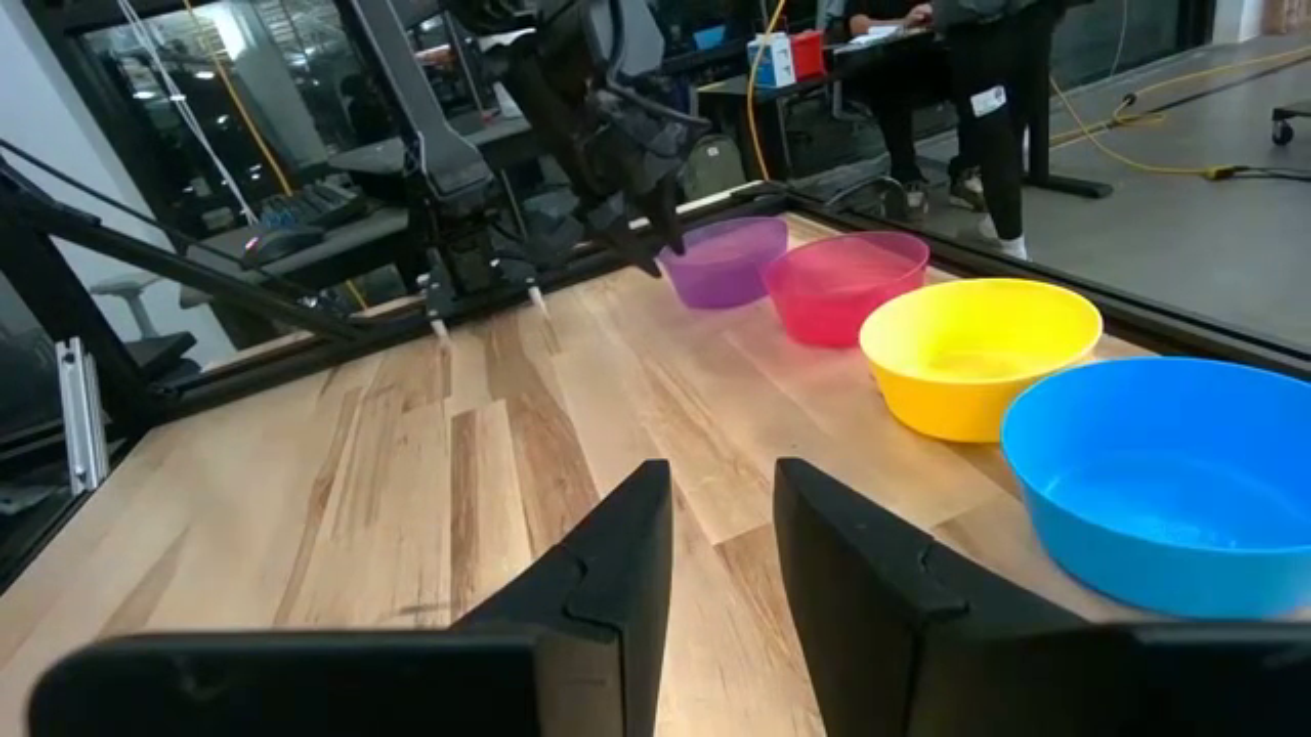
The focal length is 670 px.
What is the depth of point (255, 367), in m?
0.723
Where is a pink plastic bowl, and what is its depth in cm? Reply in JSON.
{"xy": [844, 269], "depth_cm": 54.8}
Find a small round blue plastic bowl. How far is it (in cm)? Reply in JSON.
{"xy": [1154, 443], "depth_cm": 30.4}
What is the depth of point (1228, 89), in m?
3.238
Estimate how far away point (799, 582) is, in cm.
9.2
